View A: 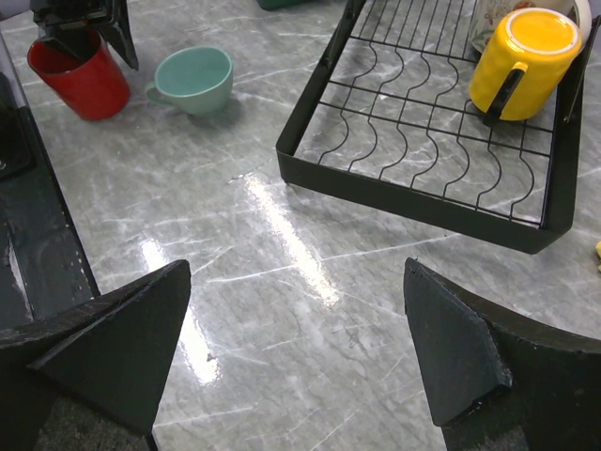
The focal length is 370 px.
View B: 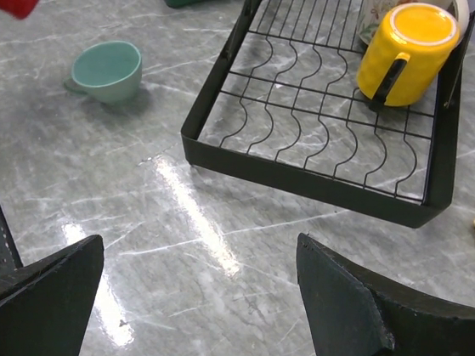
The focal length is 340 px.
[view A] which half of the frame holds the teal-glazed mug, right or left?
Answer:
Left.
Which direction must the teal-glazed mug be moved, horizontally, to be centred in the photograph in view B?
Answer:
Right.
